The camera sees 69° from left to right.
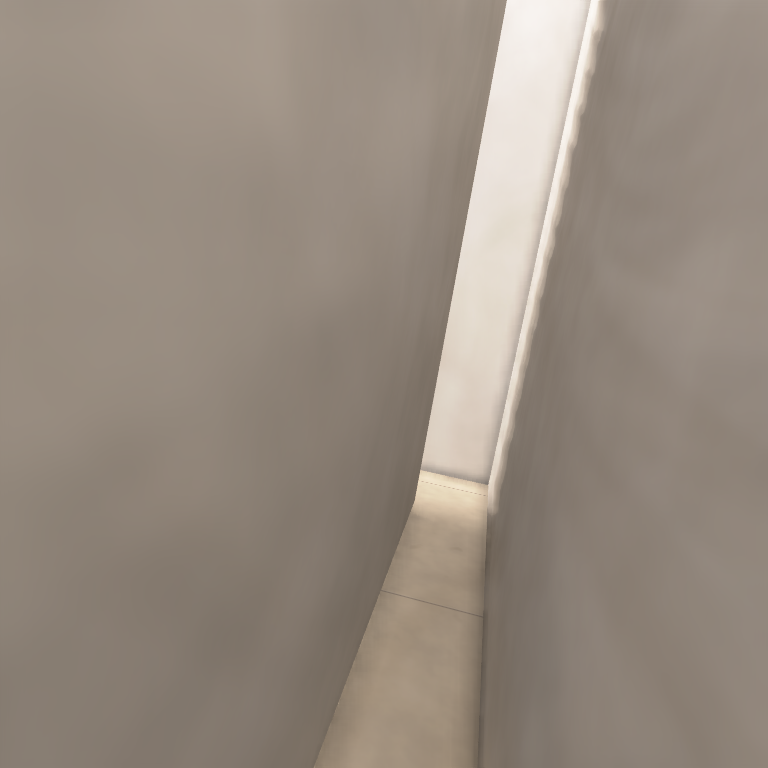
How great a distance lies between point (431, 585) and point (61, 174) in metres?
1.07

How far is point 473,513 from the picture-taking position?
4.752 feet

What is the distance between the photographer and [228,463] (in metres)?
0.23

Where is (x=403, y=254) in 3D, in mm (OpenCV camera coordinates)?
(19, -128, 551)

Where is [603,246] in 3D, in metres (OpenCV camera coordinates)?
(0.212, -0.133, 0.538)

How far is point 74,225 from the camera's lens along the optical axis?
12.6cm

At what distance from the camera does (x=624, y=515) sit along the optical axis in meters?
0.31

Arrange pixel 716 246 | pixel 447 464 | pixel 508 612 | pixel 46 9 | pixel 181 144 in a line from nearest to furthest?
pixel 46 9
pixel 181 144
pixel 716 246
pixel 508 612
pixel 447 464

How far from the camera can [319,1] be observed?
0.765ft

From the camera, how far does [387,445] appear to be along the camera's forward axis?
27.96 inches

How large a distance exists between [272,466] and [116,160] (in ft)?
0.60

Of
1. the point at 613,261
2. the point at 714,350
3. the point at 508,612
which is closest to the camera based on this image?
the point at 714,350

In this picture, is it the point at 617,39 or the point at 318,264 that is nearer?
the point at 318,264

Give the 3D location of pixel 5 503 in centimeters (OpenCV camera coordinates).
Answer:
(-8.3, 2.6, 12.2)

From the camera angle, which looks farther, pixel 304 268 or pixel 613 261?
pixel 613 261

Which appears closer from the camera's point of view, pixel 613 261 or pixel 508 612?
pixel 613 261

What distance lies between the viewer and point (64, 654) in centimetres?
15.2

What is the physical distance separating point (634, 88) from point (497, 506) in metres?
0.84

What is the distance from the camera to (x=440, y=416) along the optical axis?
1.66 m

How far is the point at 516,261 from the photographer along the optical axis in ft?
5.07

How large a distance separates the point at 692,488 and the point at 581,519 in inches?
7.44

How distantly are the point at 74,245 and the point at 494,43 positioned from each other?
3.908 ft

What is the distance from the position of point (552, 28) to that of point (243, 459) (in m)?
1.60
